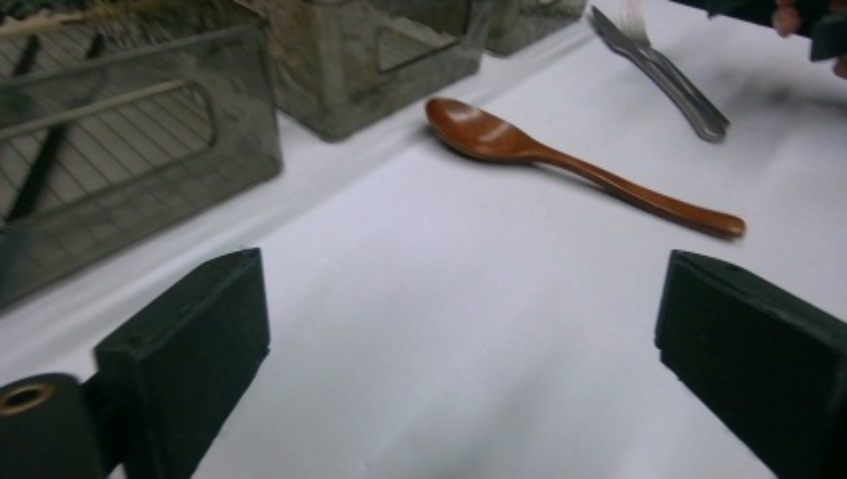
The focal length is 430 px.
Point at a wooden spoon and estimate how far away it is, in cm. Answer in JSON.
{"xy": [486, 138], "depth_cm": 24.2}
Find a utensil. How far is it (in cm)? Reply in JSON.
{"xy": [710, 128], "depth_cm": 28.7}
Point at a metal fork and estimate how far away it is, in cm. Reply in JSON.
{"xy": [634, 24], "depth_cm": 40.8}
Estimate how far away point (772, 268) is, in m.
0.21
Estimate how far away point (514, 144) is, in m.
0.24
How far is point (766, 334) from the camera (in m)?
0.07
